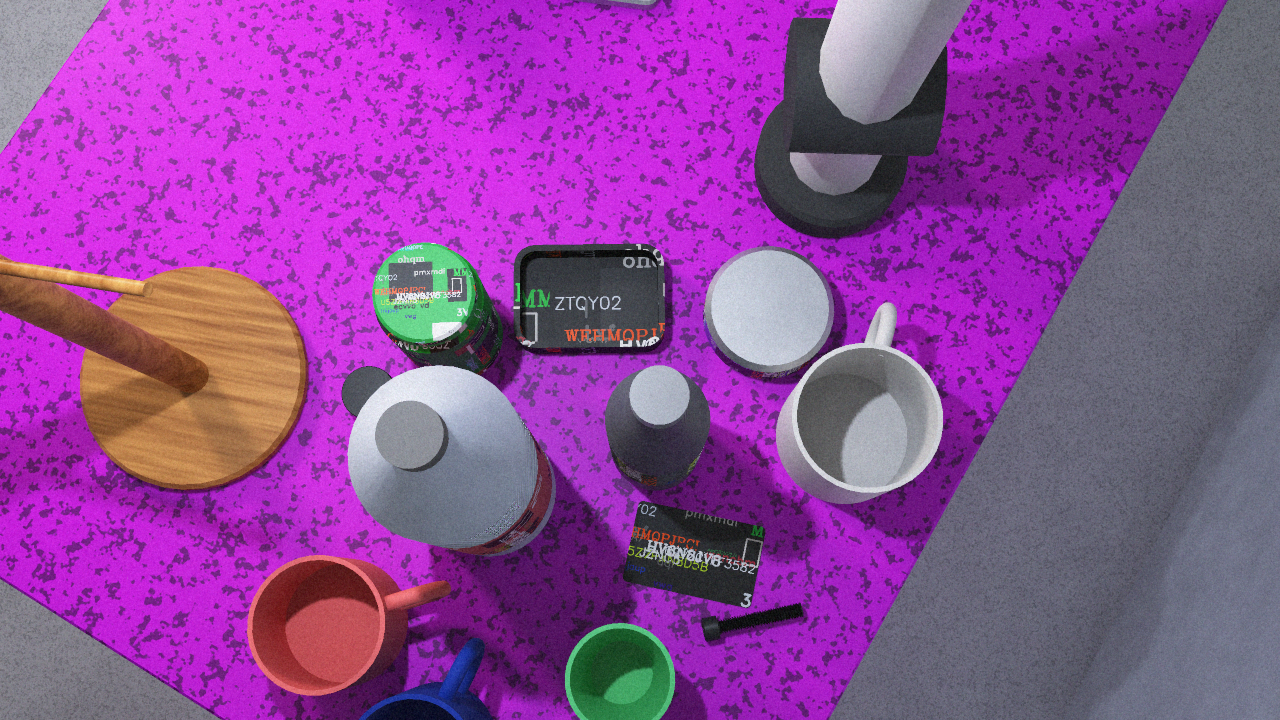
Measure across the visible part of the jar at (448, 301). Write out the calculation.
Physical size: about 6.4 cm
Opposite edges: (401, 350), (476, 274)
Size in pixels = sqrt((476 - 401)^2 + (350 - 274)^2) = 107 px
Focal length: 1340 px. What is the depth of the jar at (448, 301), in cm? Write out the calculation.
Distance = focal length * physical size / size in pixels = 1340 * 6.4 / 107 = 80.1 cm
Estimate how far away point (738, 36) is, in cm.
94.6
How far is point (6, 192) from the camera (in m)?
0.928
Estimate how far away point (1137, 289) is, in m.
1.612
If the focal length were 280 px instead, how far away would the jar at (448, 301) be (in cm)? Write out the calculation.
Distance = focal length * physical size / size in pixels = 280 * 6.4 / 107 = 16.7 cm
